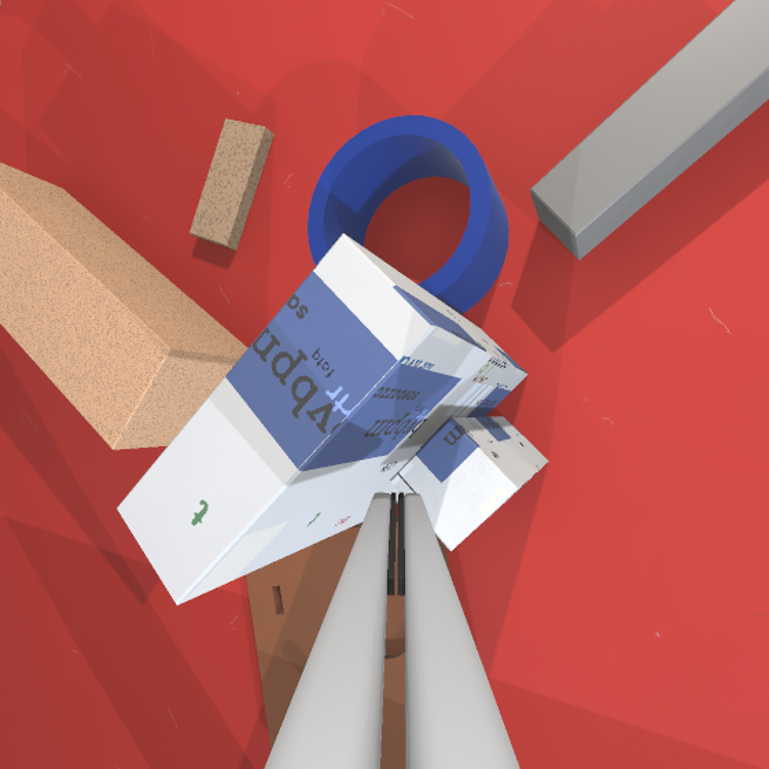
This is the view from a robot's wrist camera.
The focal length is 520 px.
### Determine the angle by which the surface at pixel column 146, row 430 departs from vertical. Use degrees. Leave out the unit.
0

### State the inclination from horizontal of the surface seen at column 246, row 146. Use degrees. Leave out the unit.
0

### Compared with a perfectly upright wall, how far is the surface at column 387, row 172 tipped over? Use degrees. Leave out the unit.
0

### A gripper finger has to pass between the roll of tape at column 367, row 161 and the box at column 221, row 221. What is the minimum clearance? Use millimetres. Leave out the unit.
78

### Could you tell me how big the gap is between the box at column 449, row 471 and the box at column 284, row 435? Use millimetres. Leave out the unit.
7

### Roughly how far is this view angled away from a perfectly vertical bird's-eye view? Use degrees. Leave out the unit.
23

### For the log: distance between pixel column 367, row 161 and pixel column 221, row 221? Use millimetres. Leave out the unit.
119

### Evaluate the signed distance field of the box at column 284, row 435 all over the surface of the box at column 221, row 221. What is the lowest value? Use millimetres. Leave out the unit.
158

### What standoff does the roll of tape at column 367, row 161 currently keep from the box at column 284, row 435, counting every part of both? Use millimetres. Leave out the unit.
13

